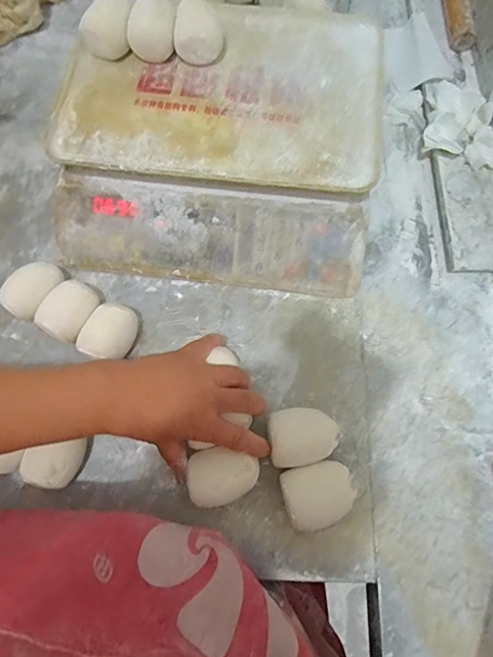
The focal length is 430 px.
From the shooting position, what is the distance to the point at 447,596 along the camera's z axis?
0.412 metres

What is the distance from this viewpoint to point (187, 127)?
1.425ft

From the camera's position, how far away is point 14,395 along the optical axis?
1.045 feet

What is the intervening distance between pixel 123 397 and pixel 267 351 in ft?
0.568

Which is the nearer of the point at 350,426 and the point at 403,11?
the point at 350,426

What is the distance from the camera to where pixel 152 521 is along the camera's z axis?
0.355 metres

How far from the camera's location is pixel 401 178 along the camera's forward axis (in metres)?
0.528

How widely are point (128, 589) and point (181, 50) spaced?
48.1cm

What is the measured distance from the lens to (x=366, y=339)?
0.474 meters

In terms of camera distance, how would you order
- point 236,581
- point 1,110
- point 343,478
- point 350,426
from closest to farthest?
1. point 236,581
2. point 343,478
3. point 350,426
4. point 1,110

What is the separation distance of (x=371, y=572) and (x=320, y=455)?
0.118 meters

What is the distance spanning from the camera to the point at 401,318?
0.480 metres

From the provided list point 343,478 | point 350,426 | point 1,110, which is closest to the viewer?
point 343,478

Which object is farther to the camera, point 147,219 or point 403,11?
point 403,11

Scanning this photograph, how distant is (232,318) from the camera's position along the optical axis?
18.84 inches

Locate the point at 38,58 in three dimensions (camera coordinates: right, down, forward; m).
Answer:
(-0.286, -0.371, 0.575)

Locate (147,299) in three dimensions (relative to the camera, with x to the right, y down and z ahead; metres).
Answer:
(-0.110, -0.033, 0.484)

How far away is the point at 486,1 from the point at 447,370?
494mm

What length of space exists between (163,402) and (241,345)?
0.438ft

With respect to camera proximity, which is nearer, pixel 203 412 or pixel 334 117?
pixel 203 412

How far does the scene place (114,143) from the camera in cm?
42.8

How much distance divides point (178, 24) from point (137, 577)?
0.503 m

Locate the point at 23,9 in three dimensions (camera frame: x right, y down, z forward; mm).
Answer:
(-300, -428, 557)
